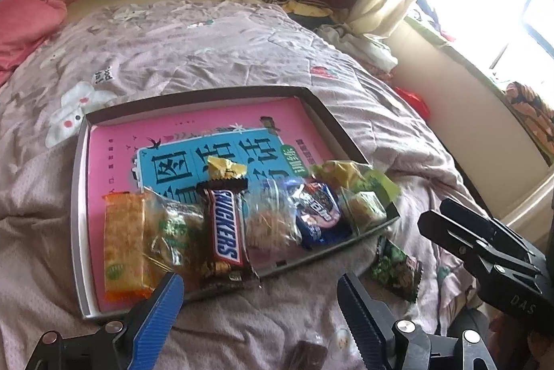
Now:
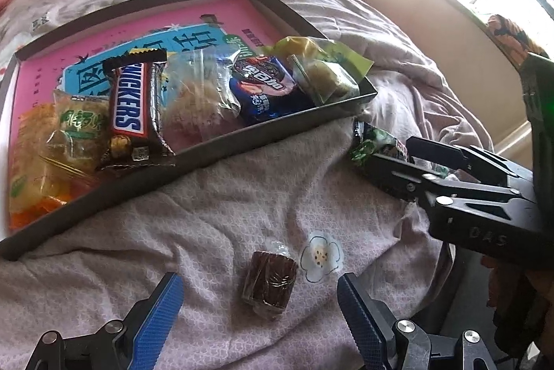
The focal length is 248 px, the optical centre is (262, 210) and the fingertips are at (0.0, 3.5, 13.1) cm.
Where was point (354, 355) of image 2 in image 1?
out of view
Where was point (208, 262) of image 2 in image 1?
[267, 345]
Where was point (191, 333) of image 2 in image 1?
out of view
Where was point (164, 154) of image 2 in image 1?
[252, 277]
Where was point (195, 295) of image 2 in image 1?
[257, 366]
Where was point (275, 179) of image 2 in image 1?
[316, 287]
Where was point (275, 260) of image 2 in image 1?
[314, 347]
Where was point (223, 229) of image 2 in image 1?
[280, 323]
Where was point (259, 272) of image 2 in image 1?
[303, 355]
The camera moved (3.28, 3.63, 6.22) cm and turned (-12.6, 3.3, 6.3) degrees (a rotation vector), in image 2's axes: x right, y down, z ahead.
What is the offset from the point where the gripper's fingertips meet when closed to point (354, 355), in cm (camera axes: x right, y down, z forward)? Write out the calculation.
Same point in image 1: out of view, so can't triangulate
Depth ~ 13.0 cm
Right of the camera ~ 5.8 cm
Down from the camera ~ 9.2 cm
From the fingertips = (right, down, depth) - fingertips = (5.8, 9.2, 13.0) - (0.0, 3.5, 13.1) = (5.8, 5.7, -0.1) cm
Would the fingertips close on that exact spot? no
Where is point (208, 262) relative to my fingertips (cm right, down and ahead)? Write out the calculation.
Same point in image 1: (267, 345)
Lens distortion: large, but it mostly cancels out here
Corrected for the turn = (267, 345) rotated by (12.6, -3.3, -6.3) degrees = (264, 280)
Parallax in x = 264 - 208 = 56 px
Pixels from centre = 264 - 262 = 2 px
Depth = (focal length * move right - pixels from centre * move ahead) / parallax = (248 * 3.28 - 2 * 6.22) / 56 = (813.44 - 12.44) / 56 = 801 / 56 = 14.3 cm
Right of the camera = (x - centre x) * depth / focal length = (208 - 262) * 14.3 / 248 = -3.1 cm
Down from the camera = (y - centre y) * depth / focal length = (262 - 210) * 14.3 / 248 = 3.0 cm
From the fingertips = (right, down, depth) - fingertips = (-3.1, 3.0, 14.3) - (0.0, 3.5, 13.1) = (-3.1, -0.5, 1.2) cm
Would the fingertips close on that exact spot? maybe
